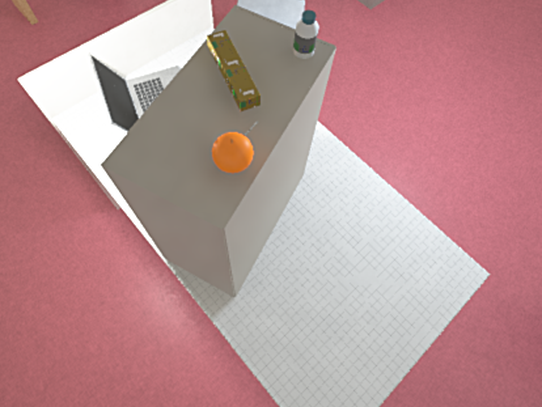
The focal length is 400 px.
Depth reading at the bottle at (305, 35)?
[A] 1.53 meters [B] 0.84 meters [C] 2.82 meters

B

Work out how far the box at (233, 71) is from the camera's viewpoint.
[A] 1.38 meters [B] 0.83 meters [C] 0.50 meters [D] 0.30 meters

B

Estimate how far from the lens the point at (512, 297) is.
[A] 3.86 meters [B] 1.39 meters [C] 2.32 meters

C

